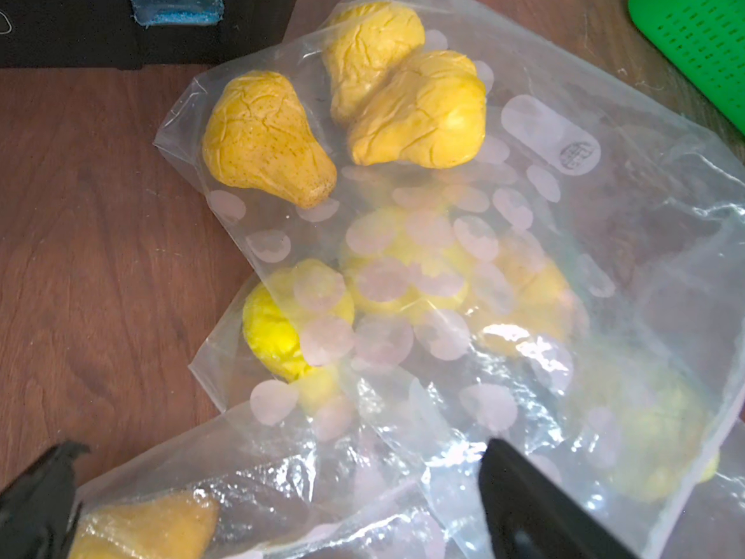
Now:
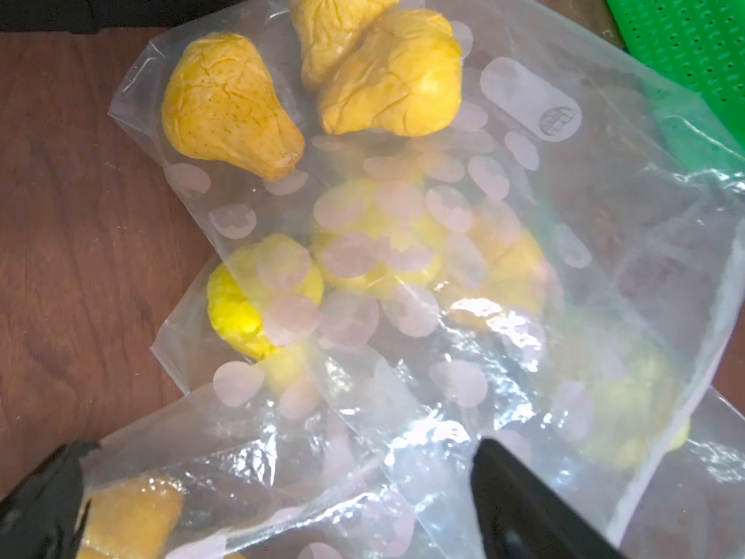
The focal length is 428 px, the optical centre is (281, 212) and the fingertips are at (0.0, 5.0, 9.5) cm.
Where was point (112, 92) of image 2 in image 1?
[158, 124]
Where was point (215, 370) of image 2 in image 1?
[253, 389]
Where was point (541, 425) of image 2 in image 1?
[571, 449]
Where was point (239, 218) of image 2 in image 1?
[275, 242]
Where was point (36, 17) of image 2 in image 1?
[89, 55]
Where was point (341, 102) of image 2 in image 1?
[370, 135]
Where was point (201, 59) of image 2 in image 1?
[243, 95]
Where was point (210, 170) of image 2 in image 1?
[246, 197]
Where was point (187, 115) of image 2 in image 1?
[229, 146]
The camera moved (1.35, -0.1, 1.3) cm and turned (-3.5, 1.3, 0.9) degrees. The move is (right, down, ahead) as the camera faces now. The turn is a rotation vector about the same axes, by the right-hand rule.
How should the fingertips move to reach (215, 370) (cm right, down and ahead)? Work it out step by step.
In image 1: (253, 389)
Lens distortion: small
Corrected for the turn = (253, 389) rotated by (3.5, -1.3, -0.9) degrees = (247, 360)
Parallax in x = 247 − 215 = 32 px
Pixels from centre = 247 − 281 = -34 px
Depth = (focal length × move right − pixels from centre × move ahead) / parallax = (428 × 1.35 − (-34) × 1.3) / 32 = (577.8 − (-44.2)) / 32 = 622 / 32 = 19.4 cm
Right of the camera ≈ -3.0 cm
Down from the camera ≈ 6.7 cm
Offset = (right, down, depth) − fingertips = (-3.0, 6.7, 19.4) − (0.0, 5.0, 9.5) = (-3.0, 1.7, 9.9) cm
Between the fingers? no
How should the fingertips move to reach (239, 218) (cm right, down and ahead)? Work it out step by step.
In image 1: (275, 242)
Lens distortion: small
Corrected for the turn = (275, 242) rotated by (3.5, -1.3, -0.9) degrees = (266, 216)
Parallax in x = 266 − 239 = 27 px
Pixels from centre = 266 − 281 = -15 px
Depth = (focal length × move right − pixels from centre × move ahead) / parallax = (428 × 1.35 − (-15) × 1.3) / 27 = (577.8 − (-19.5)) / 27 = 597.3 / 27 = 22.1 cm
Right of the camera = (x − centre x) × depth / focal length = (239 − 281) × 22.1 / 428 = -2.2 cm
Down from the camera = (y − centre y) × depth / focal length = (218 − 212) × 22.1 / 428 = 0.3 cm
Offset = (right, down, depth) − fingertips = (-2.2, 0.3, 22.1) − (0.0, 5.0, 9.5) = (-2.2, -4.7, 12.6) cm
Between the fingers? no
